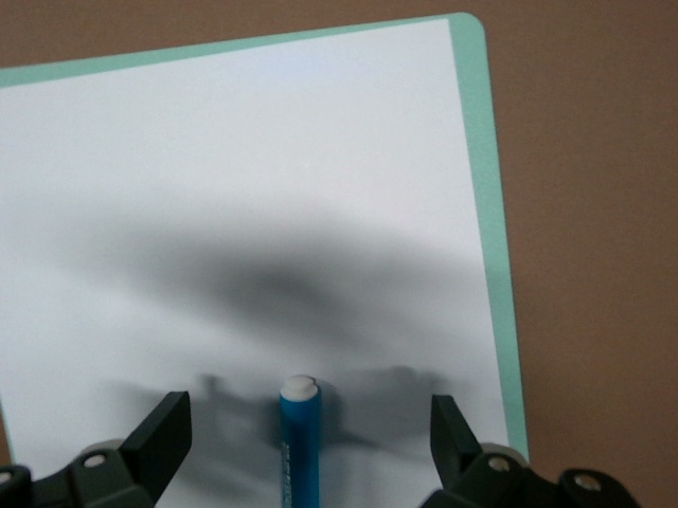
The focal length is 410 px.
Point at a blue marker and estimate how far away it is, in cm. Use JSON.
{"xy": [300, 445], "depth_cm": 16.6}
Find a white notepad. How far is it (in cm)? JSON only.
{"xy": [264, 212], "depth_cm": 16.9}
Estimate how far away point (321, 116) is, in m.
0.168
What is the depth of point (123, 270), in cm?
16.9
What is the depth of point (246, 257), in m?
0.170
